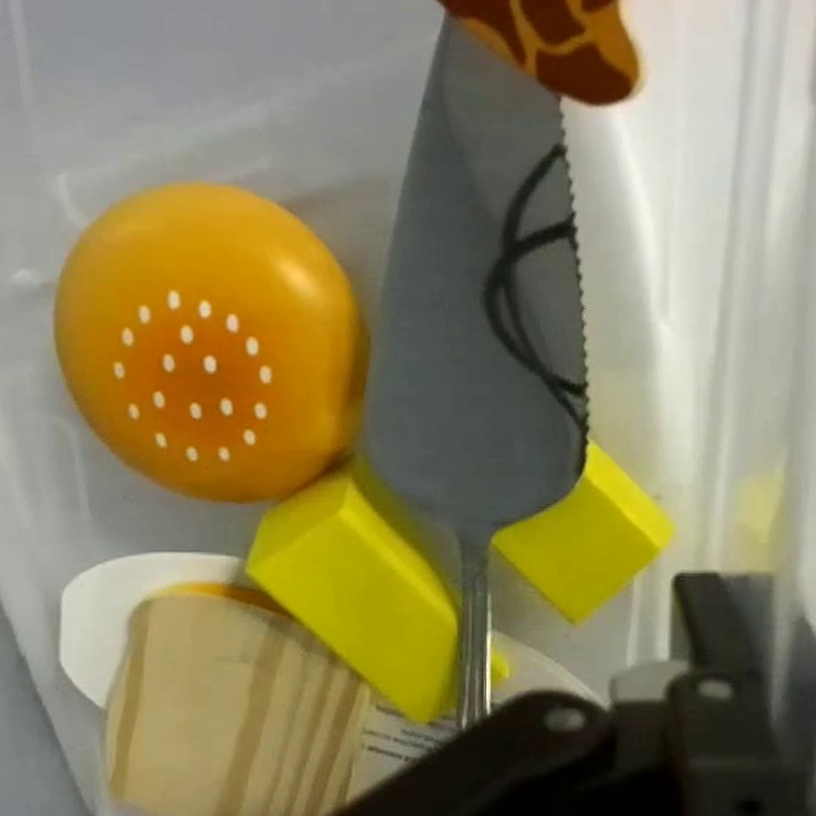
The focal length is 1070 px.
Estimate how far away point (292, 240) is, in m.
0.226
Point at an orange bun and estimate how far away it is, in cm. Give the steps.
Position in the image: (211, 341)
Endpoints: (194, 496), (225, 188)
Apparent span = sqrt((225 - 194)^2 + (496 - 188)^2) = 310 px
Real span: about 6.7 cm
Depth = focal length * real span / apparent span = 1070 * 6.7 / 310 = 23.1 cm
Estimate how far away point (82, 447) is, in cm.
28.7
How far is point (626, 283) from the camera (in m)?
0.231
